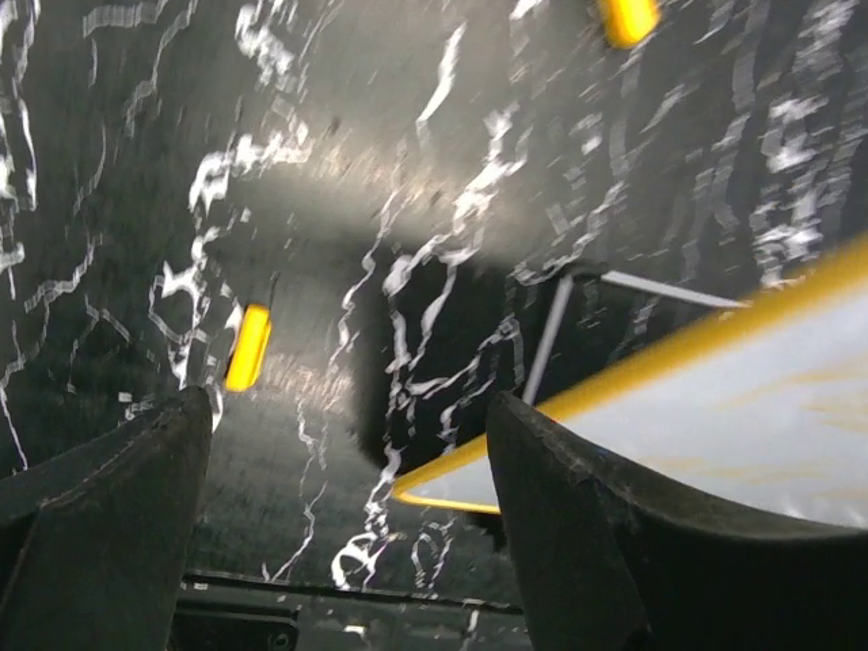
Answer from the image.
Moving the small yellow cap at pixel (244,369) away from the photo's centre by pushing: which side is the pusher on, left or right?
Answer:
Right
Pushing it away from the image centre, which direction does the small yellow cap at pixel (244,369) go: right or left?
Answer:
Left
